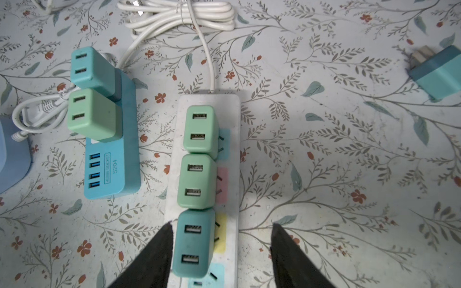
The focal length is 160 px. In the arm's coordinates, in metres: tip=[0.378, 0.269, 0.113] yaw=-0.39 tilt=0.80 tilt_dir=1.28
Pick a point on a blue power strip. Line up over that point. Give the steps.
Blue power strip: pixel (112, 174)
Spot straight below the gripper: (227, 218)
Offset right in the picture ≈ -0.130 m
Offset up in the picture ≈ 0.042 m
Picture right, in the arm's axes = (cos(yaw), sin(yaw)) = (cos(-0.39), sin(-0.39)) = (0.925, -0.380)
Picture up, in the arm's axes = (-sin(yaw), cos(yaw)) = (0.380, 0.925)
Move = offset right × picture right + offset up × picture up = -0.130 × (0.925, -0.380) + 0.042 × (0.380, 0.925) = (-0.104, 0.088) m
New position = tip + move = (0.378, 0.269) + (-0.104, 0.088) = (0.274, 0.357) m
Length of the move = √((-0.104)² + 0.088²) = 0.136 m
Lined up to begin with (within 0.02 m)? 0.136 ≥ 0.02, so no
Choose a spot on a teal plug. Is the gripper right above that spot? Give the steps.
Teal plug: pixel (194, 242)
Spot straight below the gripper: (227, 218)
Offset right in the picture ≈ -0.021 m
Offset up in the picture ≈ -0.011 m
Picture right, in the arm's axes = (cos(yaw), sin(yaw)) = (cos(-0.39), sin(-0.39)) = (0.925, -0.380)
Picture up, in the arm's axes = (-sin(yaw), cos(yaw)) = (0.380, 0.925)
Move = offset right × picture right + offset up × picture up = -0.021 × (0.925, -0.380) + (-0.011) × (0.380, 0.925) = (-0.024, -0.002) m
New position = tip + move = (0.378, 0.269) + (-0.024, -0.002) = (0.354, 0.267) m
Length of the move = √((-0.024)² + (-0.002)²) = 0.024 m
Lined up (within 0.02 m)? 0.024 ≥ 0.02, so no
